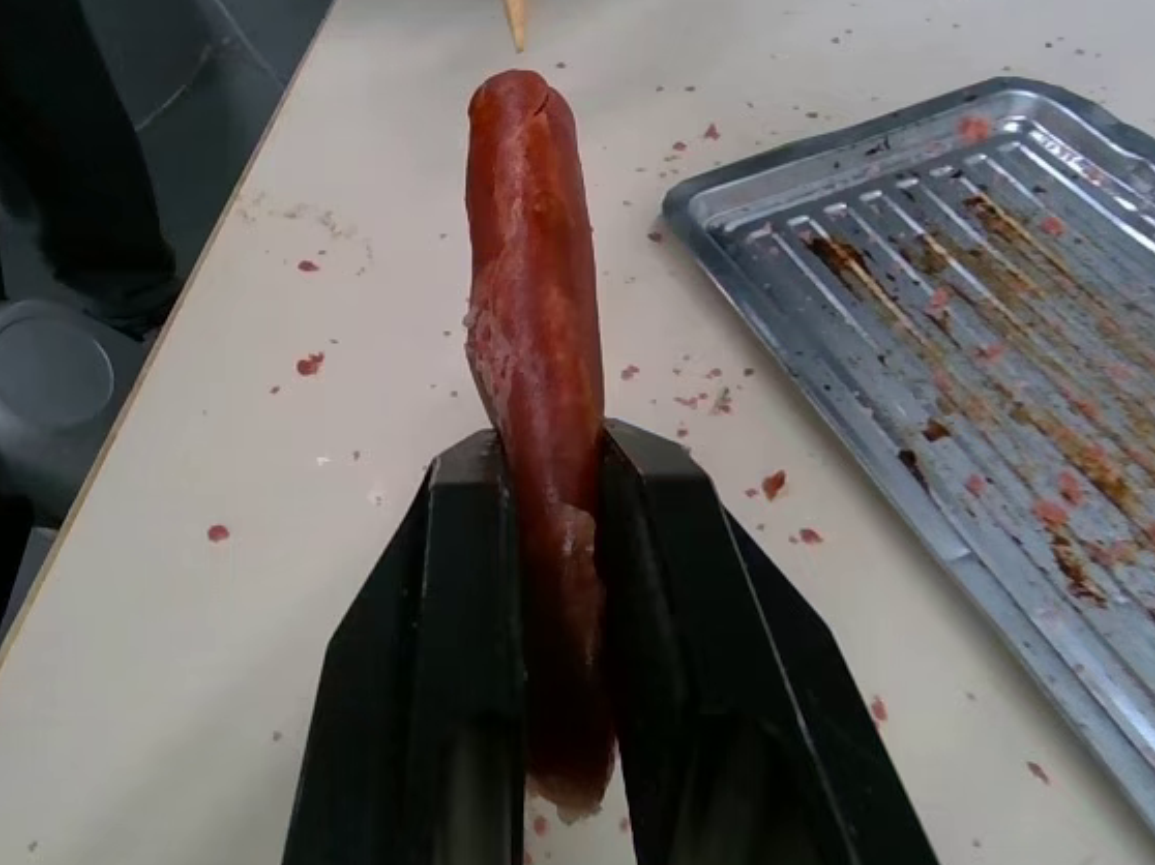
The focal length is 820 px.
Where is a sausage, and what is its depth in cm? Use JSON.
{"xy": [535, 346], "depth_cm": 8.8}
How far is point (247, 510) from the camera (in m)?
0.185
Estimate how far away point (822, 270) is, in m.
0.217
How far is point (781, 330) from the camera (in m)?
0.201
